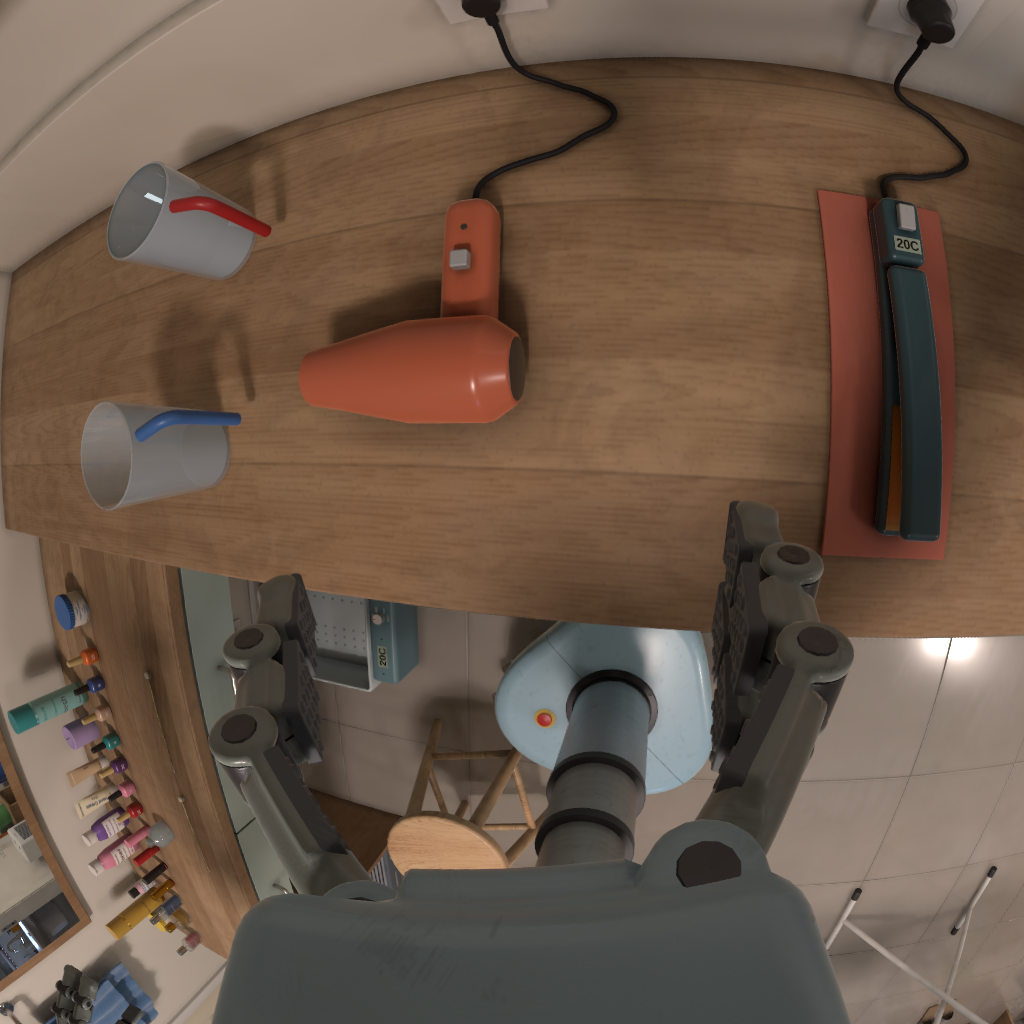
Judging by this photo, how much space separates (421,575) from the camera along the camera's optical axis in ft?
1.494

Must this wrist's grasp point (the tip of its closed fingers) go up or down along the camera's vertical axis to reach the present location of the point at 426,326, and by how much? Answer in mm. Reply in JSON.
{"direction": "up", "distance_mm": 152}

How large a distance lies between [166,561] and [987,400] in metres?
0.869

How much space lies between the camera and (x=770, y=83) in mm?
316

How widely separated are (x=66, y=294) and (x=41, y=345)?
0.361ft

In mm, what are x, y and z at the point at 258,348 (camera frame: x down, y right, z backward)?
(-165, -256, -472)

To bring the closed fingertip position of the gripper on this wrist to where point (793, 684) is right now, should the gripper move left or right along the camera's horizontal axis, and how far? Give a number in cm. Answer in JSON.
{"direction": "right", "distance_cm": 4.5}

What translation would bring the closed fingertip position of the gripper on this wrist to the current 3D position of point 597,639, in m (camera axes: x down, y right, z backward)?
(0.238, 0.174, -0.897)

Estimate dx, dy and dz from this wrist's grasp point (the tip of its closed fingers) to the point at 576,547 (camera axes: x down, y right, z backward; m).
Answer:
(0.007, 0.051, -0.273)

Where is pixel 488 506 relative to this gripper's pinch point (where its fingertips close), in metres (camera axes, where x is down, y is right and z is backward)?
(-0.026, -0.020, -0.287)

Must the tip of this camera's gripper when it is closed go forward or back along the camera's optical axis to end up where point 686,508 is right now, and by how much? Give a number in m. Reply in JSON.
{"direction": "forward", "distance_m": 0.247}

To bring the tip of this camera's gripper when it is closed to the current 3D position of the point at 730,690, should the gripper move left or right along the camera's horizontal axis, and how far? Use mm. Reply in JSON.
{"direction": "right", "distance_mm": 49}

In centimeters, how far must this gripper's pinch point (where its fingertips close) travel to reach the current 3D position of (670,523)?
28.0

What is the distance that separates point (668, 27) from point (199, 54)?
1.346 ft

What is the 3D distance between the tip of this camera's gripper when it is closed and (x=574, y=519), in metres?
0.275

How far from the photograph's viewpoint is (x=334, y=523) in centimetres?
47.2

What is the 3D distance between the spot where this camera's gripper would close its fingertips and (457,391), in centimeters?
23.1

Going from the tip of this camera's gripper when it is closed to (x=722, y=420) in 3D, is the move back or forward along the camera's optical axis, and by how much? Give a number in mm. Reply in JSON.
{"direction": "forward", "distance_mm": 231}

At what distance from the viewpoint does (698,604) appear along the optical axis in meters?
0.398

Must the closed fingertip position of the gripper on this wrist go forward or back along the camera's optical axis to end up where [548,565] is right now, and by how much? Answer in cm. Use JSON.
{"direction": "forward", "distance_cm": 28.1}
